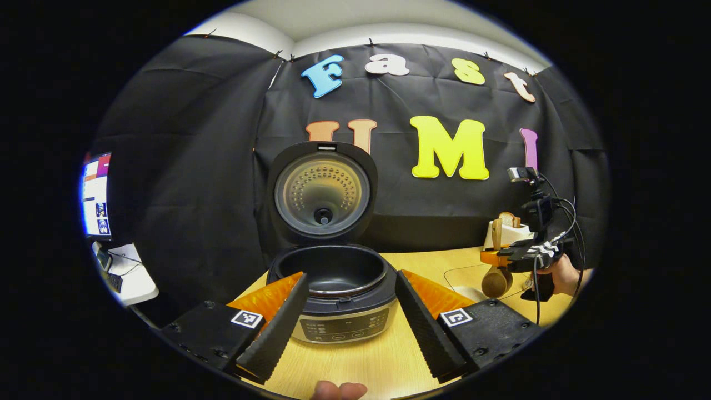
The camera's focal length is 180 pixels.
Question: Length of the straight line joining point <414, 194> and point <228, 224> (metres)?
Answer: About 0.805 metres, straight-line.

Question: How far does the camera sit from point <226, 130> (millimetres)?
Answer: The camera is 579 millimetres from point <226, 130>.

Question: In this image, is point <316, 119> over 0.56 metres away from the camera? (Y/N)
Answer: Y

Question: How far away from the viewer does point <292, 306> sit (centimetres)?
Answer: Approximately 9.5 centimetres.

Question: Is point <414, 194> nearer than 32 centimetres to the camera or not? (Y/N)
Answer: N

